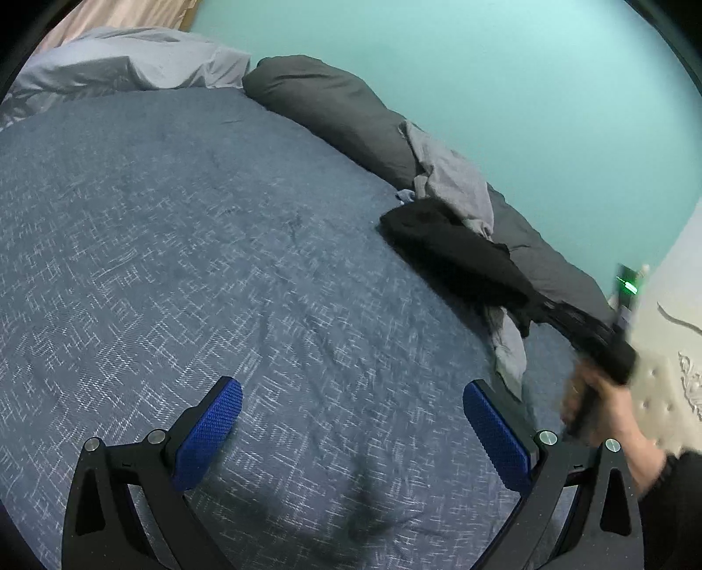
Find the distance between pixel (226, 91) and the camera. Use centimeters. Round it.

60 centimeters

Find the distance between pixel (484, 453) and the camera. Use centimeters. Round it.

24 centimeters

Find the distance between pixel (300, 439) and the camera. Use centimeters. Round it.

16 centimeters

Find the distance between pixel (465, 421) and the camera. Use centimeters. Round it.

25 centimeters

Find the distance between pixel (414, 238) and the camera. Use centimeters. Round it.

42 centimeters

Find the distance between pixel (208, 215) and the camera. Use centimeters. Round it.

25 centimeters

